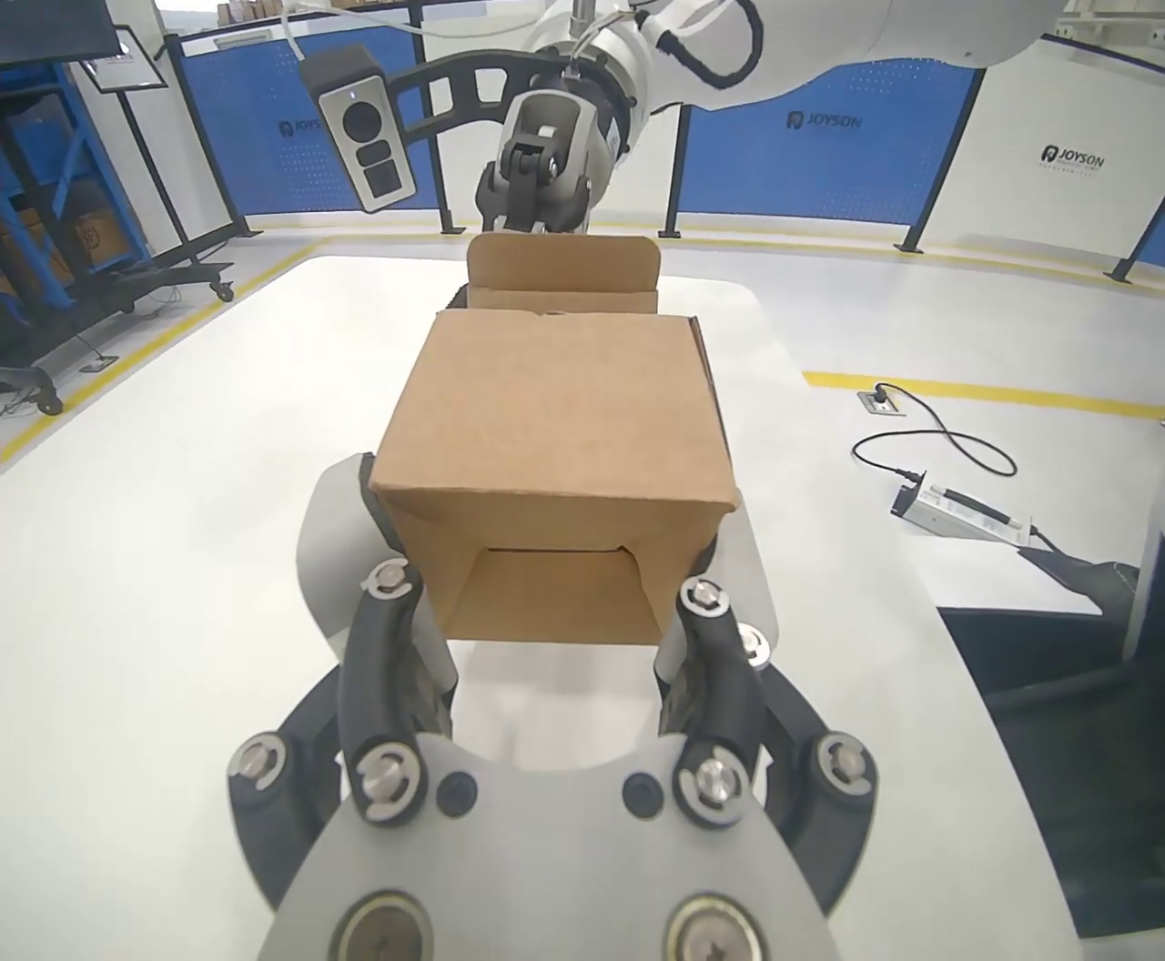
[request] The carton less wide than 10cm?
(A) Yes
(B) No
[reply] A
